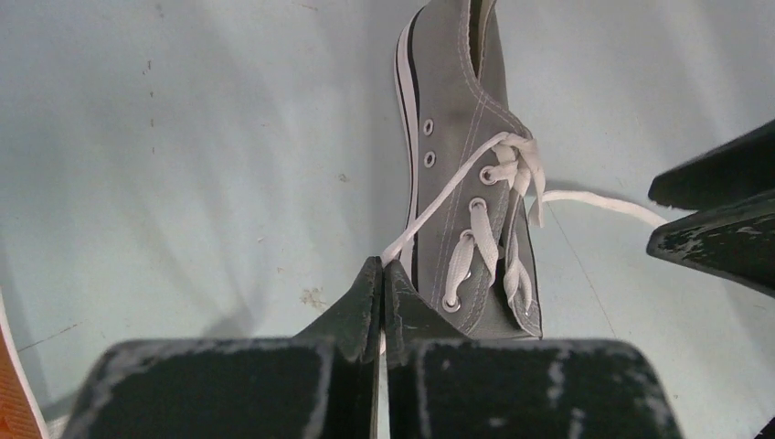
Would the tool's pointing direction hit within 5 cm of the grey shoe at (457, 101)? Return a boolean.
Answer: True
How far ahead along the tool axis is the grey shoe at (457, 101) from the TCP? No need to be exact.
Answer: Around 0.09 m
